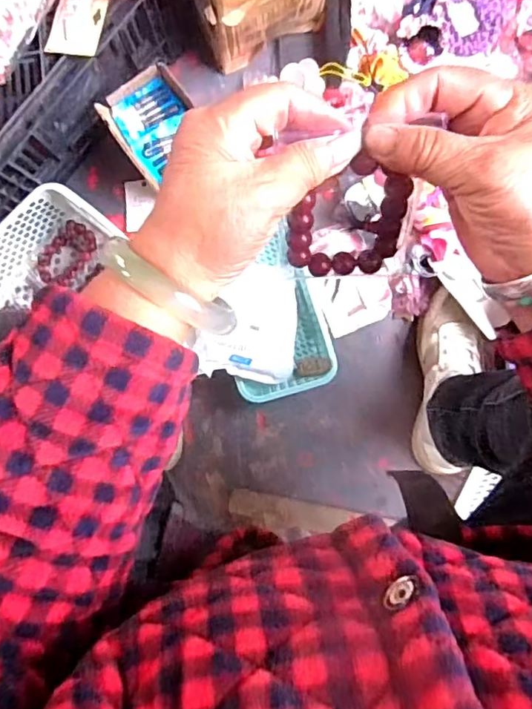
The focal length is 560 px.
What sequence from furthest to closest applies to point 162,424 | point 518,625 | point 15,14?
point 15,14, point 162,424, point 518,625

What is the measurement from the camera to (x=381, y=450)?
775 millimetres

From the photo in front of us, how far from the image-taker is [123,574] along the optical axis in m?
0.29

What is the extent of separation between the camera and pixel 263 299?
0.69 m

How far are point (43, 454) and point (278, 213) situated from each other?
0.14 metres

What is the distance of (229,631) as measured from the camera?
223 mm

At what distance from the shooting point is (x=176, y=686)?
206 mm

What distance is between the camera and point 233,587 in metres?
0.25

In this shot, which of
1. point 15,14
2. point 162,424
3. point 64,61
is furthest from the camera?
point 64,61

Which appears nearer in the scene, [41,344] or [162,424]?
[41,344]

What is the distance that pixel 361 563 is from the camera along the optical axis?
0.26 metres

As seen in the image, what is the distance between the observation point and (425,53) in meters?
0.72

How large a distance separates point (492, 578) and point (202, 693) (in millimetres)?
135

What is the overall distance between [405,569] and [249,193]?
17.0cm

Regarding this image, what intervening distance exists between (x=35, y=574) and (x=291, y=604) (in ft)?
0.36

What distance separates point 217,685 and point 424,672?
0.07 meters

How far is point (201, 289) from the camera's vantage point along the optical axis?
0.25 meters

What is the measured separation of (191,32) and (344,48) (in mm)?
212

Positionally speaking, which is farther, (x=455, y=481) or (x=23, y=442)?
(x=455, y=481)

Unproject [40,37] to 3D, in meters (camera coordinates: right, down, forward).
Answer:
(-0.251, -0.353, 0.569)

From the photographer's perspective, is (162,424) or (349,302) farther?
(349,302)

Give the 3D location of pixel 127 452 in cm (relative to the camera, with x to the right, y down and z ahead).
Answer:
(-6.3, 4.3, 25.6)

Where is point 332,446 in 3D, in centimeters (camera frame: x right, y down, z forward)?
(8.7, 11.8, 77.8)
